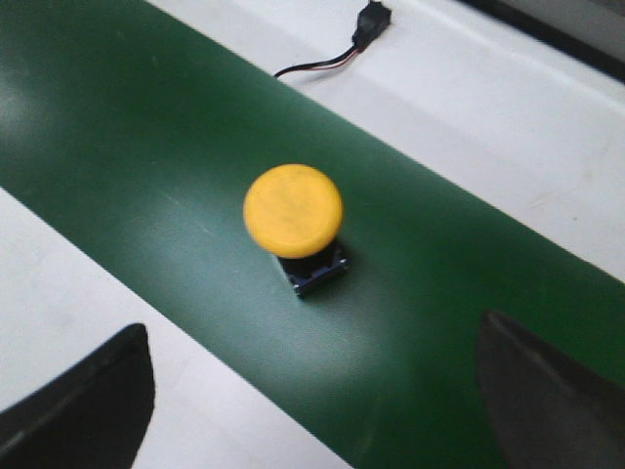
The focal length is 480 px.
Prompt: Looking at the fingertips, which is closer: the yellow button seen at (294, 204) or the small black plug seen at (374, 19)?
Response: yellow button

